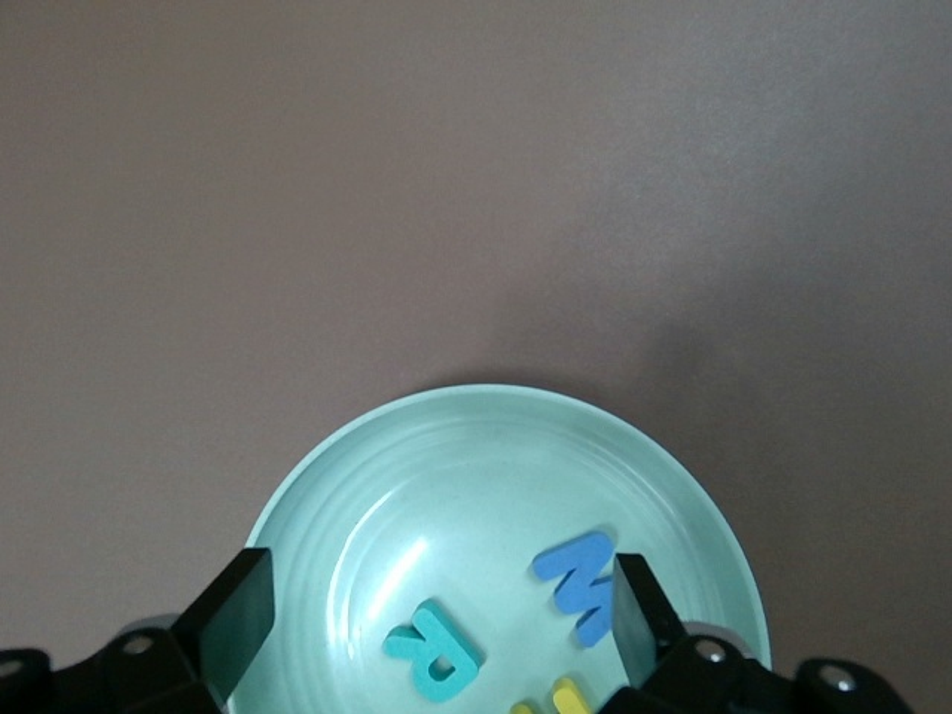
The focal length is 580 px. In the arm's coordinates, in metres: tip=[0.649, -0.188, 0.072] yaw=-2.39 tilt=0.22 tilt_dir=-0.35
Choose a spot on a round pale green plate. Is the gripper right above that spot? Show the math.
Round pale green plate: pixel (435, 499)
Spot straight below the gripper: (473, 533)
Error right in the picture ≈ -0.016 m
Error up in the picture ≈ 0.014 m
Picture right, in the arm's axes = (cos(yaw), sin(yaw)) = (cos(-2.39), sin(-2.39)) = (-0.731, -0.683)
Picture up, in the arm's axes = (-sin(yaw), cos(yaw)) = (0.683, -0.731)
Move = error right × picture right + error up × picture up = -0.016 × (-0.731, -0.683) + 0.014 × (0.683, -0.731) = (0.021, 0.001) m
Goal = tip + move = (0.649, -0.188) + (0.021, 0.001) = (0.670, -0.187) m
Length of the move = √(0.021² + 0.001²) = 0.021 m
Lined up (within 0.02 m)? 0.021 ≥ 0.02, so no
